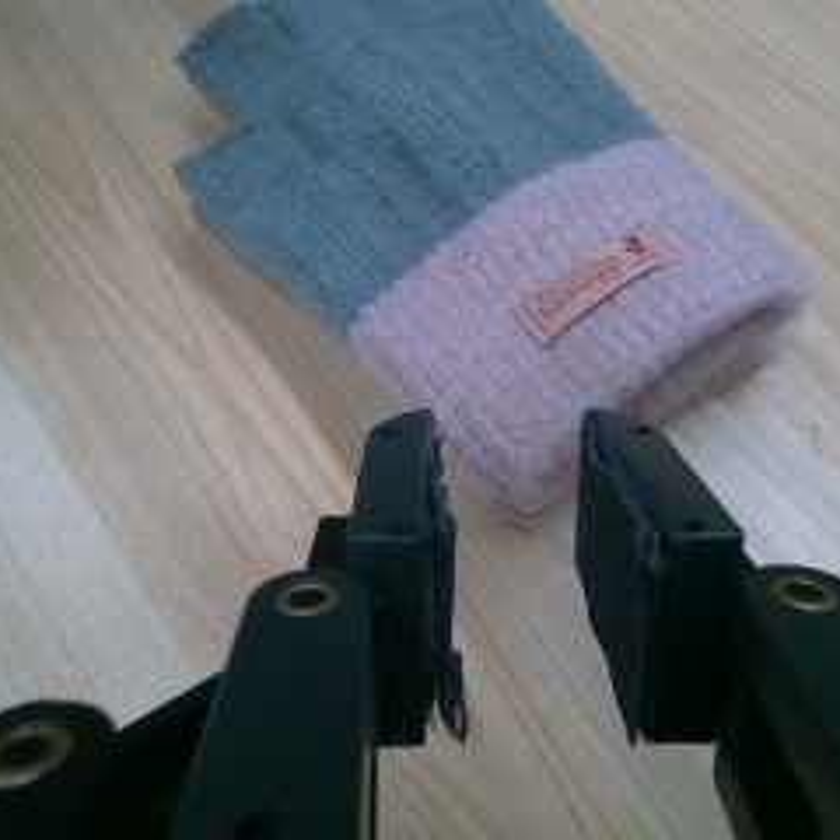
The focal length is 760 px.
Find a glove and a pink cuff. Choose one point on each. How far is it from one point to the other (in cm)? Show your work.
Glove: at (442, 183), depth: about 16.2 cm
Pink cuff: at (677, 334), depth: about 13.6 cm
Gap across the image: about 5.5 cm
Depth gap = 16.2 - 13.6 = 2.6 cm
Distance = sqrt(gap across the image^2 + depth gap^2) = sqrt(5.5^2 + 2.6^2) = 6.1 cm
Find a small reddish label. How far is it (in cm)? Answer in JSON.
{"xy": [638, 253], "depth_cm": 14.4}
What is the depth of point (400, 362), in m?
0.144
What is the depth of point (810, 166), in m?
0.201
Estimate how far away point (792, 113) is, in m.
0.208
